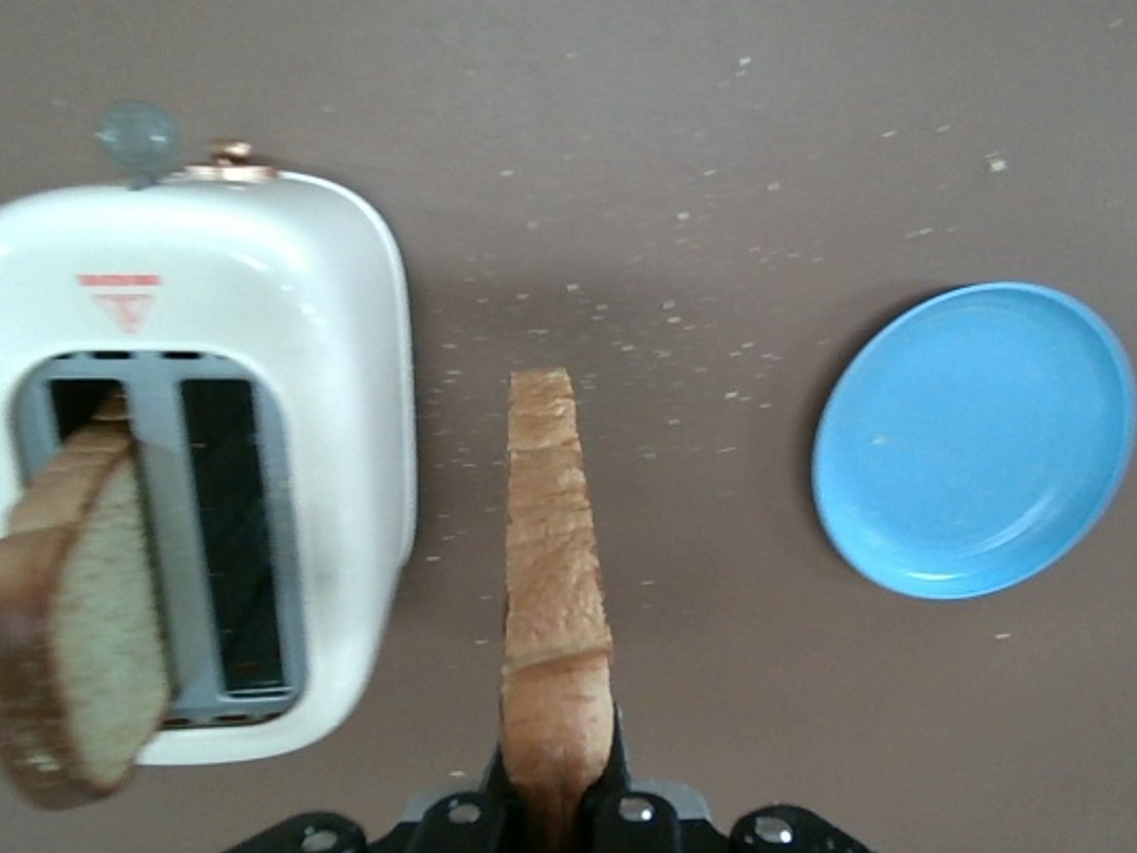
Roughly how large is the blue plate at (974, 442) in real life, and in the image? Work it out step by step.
Actual size ≈ 19.9 cm
Opposite edges: (852, 564), (1098, 317)
Size in the image = √((1098 − 852)² + (564 − 317)²) = 349 px
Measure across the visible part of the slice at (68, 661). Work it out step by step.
Actual size ≈ 10.1 cm
Opposite edges: (39, 476), (90, 799)
Size in the image = √((90 − 39)² + (799 − 476)²) = 327 px
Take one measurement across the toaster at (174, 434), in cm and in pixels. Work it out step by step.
Actual size ≈ 22.0 cm
Opposite edges: (166, 177), (185, 761)
Size in the image = √((185 − 166)² + (761 − 177)²) = 584 px
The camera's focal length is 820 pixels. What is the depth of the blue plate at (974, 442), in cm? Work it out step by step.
Depth = focal length × actual size / size in the image = 820 × 19.9 / 349 = 46.8 cm
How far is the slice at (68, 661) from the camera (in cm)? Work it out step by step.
Depth = focal length × actual size / size in the image = 820 × 10.1 / 327 = 25.3 cm
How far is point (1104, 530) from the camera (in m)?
0.541
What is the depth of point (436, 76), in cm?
39.6
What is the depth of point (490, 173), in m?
0.415
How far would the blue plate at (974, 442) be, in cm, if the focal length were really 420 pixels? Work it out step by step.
Depth = focal length × actual size / size in the image = 420 × 19.9 / 349 = 23.9 cm
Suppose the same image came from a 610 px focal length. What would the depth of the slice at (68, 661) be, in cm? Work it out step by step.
Depth = focal length × actual size / size in the image = 610 × 10.1 / 327 = 18.8 cm
